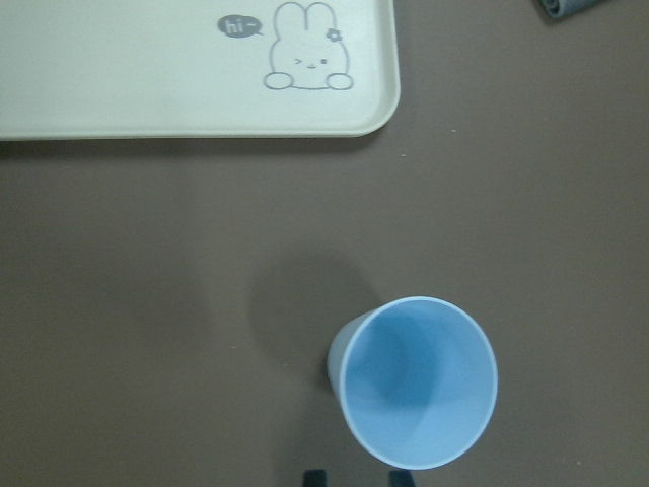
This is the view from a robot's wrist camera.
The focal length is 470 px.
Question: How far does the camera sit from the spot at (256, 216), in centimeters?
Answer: Along the camera's viewing axis, the spot at (256, 216) is 30 cm out.

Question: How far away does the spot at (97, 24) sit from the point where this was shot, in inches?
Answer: The spot at (97, 24) lies at roughly 11 in from the camera.

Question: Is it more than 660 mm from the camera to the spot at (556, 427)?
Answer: Nope.

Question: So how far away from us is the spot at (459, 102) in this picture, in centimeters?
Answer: The distance from the camera to the spot at (459, 102) is 33 cm.

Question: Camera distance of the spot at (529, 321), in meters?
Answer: The estimated depth of the spot at (529, 321) from the camera is 0.32 m.

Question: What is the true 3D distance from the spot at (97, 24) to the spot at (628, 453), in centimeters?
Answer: distance from the spot at (97, 24) to the spot at (628, 453) is roughly 45 cm

